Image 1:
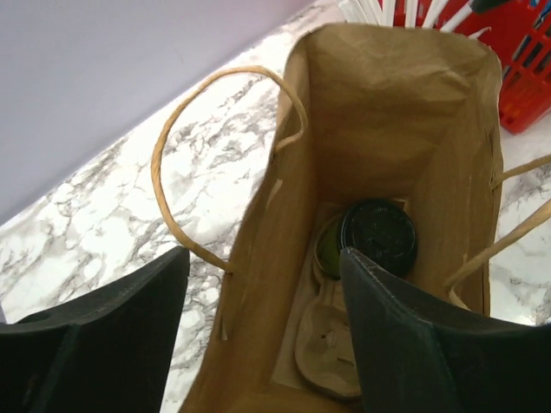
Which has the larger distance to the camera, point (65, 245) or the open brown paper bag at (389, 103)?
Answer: Point (65, 245) lies farther out.
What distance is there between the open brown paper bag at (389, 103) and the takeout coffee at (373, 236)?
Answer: It comes to 13.4 cm.
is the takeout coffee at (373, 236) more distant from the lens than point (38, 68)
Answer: No.
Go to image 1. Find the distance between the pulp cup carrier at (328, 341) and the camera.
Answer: Maybe 41.8 cm.
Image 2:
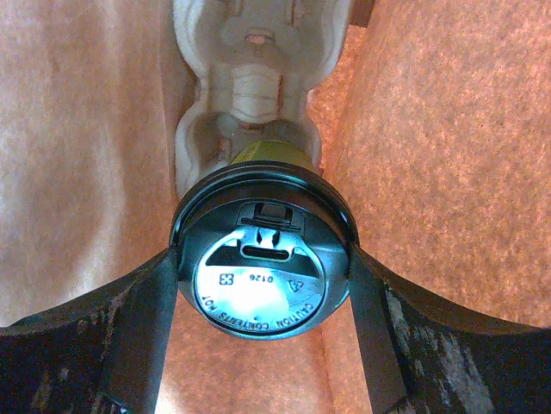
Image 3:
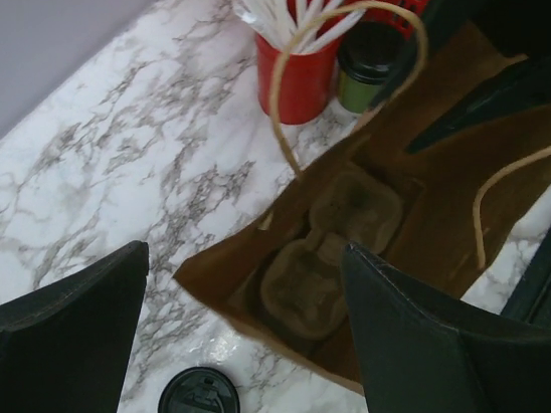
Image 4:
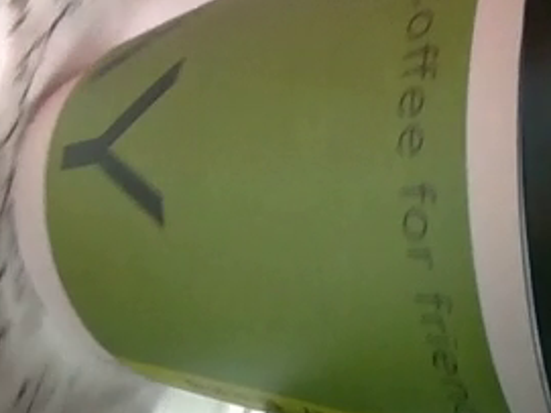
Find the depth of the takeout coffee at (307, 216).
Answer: 9.0 cm, roughly.
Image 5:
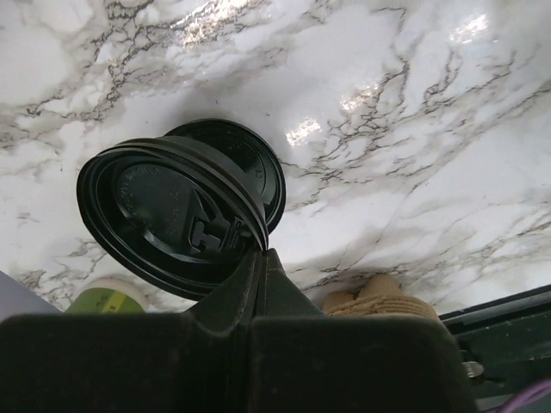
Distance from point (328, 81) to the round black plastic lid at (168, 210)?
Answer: Somewhere around 11.7 cm.
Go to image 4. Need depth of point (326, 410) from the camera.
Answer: The camera is 10.4 cm from point (326, 410).
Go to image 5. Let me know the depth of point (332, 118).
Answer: Depth: 21.0 cm.
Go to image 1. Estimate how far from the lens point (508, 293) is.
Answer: Roughly 42.1 cm.
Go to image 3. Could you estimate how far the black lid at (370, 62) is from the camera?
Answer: 48.6 cm or so.
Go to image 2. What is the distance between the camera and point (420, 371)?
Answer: Close to 3.0 cm.
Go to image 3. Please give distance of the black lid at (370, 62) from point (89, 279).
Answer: About 46.2 cm, straight-line.
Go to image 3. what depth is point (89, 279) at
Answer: I'd say 10.3 cm.
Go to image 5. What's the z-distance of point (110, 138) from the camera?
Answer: 23.1 cm, roughly.
